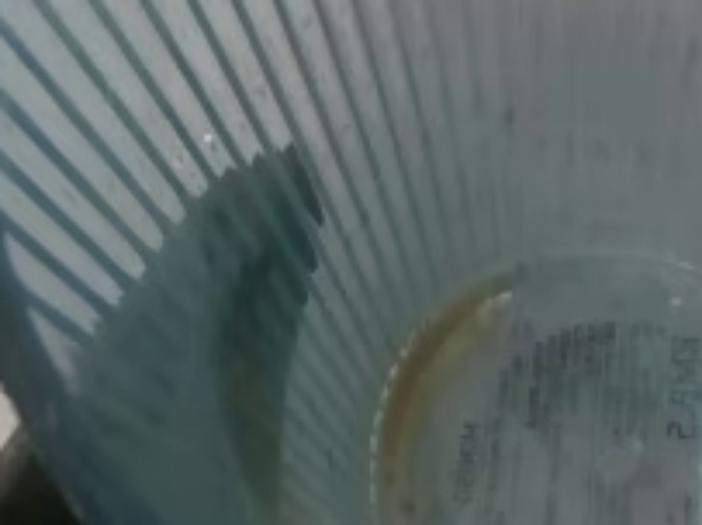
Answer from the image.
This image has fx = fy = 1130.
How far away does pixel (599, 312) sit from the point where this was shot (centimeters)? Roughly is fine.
15 cm from the camera.
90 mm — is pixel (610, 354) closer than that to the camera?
no
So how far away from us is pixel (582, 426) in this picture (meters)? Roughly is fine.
0.15 m.
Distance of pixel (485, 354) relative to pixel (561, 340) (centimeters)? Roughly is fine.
That's roughly 1 cm.
